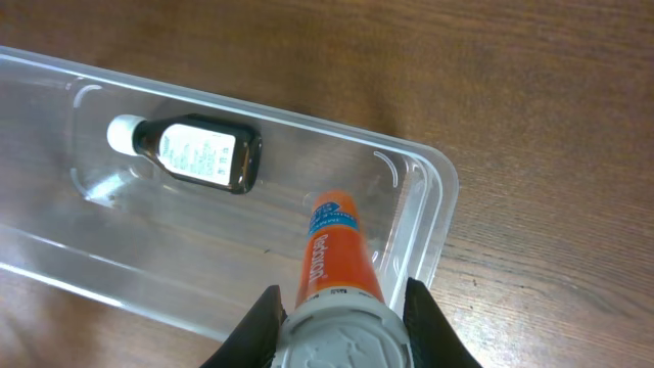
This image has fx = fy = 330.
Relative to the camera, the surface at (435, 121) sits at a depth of 0.243 metres.
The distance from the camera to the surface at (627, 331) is 0.249 metres.
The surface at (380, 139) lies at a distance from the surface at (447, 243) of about 0.097 metres.
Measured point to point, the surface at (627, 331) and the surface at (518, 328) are 0.076 metres apart.
